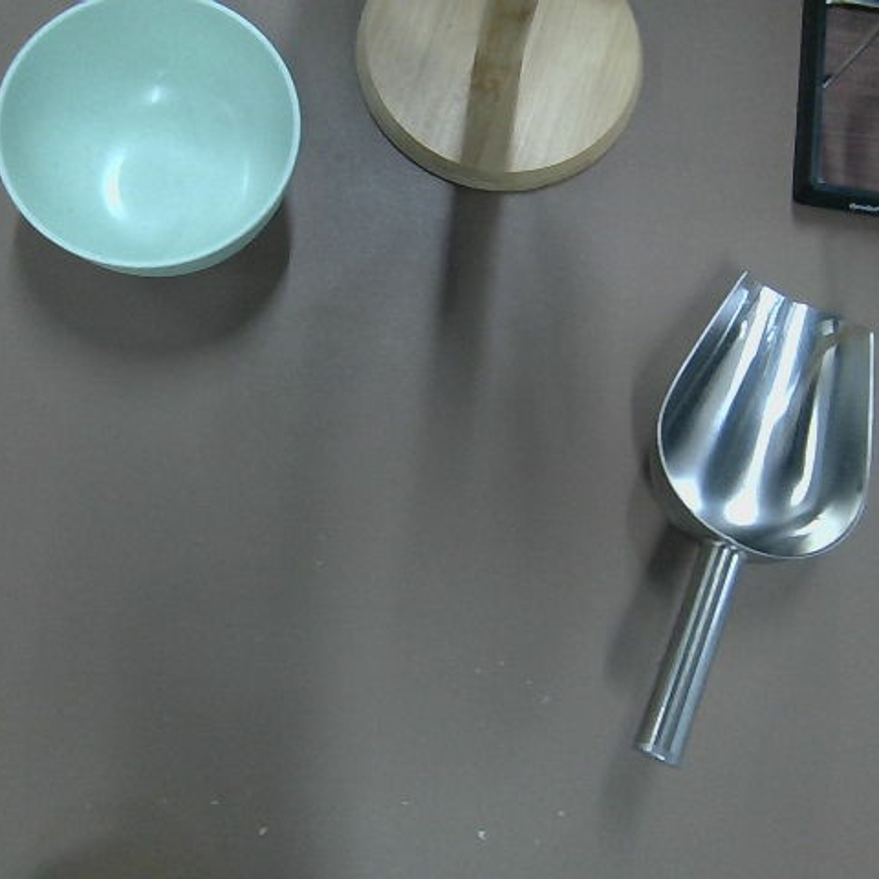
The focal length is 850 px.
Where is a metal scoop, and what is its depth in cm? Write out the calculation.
Position in the image: (762, 444)
Opposite edges: (671, 516), (848, 530)
Apparent size = sqrt((848 - 671)^2 + (530 - 516)^2) = 178 px
True size: about 7.7 cm
Distance from the camera = focal length * true size / apparent size = 850 * 7.7 / 178 = 36.8 cm
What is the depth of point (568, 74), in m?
0.438
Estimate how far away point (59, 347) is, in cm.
41.2
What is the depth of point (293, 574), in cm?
39.5
